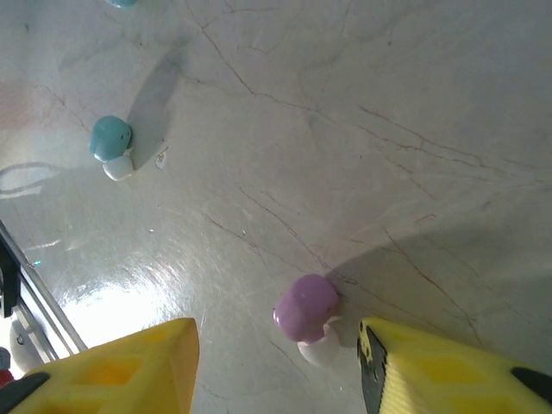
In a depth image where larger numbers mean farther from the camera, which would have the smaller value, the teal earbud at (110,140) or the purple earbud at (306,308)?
the purple earbud
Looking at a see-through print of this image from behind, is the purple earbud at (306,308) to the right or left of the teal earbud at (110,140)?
left
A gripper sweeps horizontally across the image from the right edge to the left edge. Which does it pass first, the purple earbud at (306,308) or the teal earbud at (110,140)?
the purple earbud
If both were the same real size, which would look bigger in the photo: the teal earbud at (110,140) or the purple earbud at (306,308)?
the purple earbud
